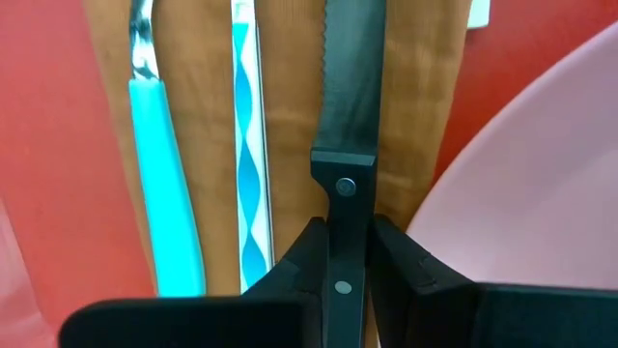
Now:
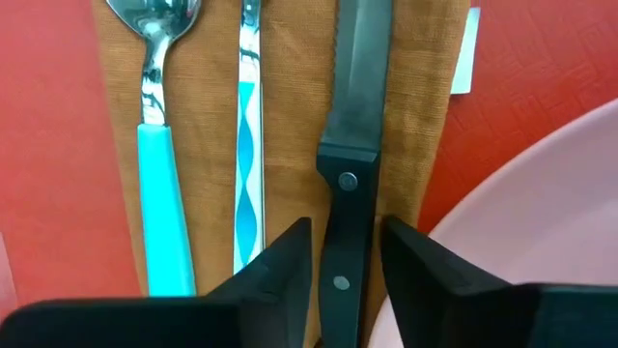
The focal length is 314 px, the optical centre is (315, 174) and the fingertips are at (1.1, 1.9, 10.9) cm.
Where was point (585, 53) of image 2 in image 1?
out of view
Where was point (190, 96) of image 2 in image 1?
[181, 43]
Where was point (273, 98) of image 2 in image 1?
[271, 41]
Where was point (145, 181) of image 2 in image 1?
[142, 146]
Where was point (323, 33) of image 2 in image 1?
out of view
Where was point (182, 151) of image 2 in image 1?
[177, 109]
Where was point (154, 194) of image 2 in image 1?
[152, 158]
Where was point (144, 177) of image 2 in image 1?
[140, 142]
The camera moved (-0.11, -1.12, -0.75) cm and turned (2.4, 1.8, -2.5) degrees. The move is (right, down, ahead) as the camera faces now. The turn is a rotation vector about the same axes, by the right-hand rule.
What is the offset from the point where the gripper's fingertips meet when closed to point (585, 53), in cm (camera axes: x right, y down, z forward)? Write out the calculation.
Match in image 1: out of view, so can't triangulate
Estimated depth: about 9.0 cm
Right of the camera: about 7.9 cm
Down from the camera: about -3.5 cm
Offset = (right, down, depth) - fingertips = (7.9, -3.5, 9.0) - (1.1, 1.9, 10.9) = (6.8, -5.4, -1.9) cm
Between the fingers? no
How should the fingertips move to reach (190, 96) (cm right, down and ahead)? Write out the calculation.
Match in image 1: (181, 43)
Lens distortion: small
Without the rotation = (181, 43) rotated by (-2.4, -1.8, 2.5) degrees = (177, 51)
Shift in y = 51 - 96 = -45 px
Pixels from centre = 51 - 174 = -123 px
Depth = (focal length * move down - pixels from centre * move ahead) / shift = (314 * (-1.12) - (-123) * (-0.75)) / (-45) = (-351.68 - 92.25) / (-45) = -443.93 / (-45) = 9.9 cm
Right of the camera = (x - centre x) * depth / focal length = (190 - 315) * 9.9 / 314 = -3.9 cm
Down from the camera = (y - centre y) * depth / focal length = (96 - 174) * 9.9 / 314 = -2.5 cm
Offset = (right, down, depth) - fingertips = (-3.9, -2.5, 9.9) - (1.1, 1.9, 10.9) = (-5.0, -4.4, -1.0) cm
Between the fingers? no
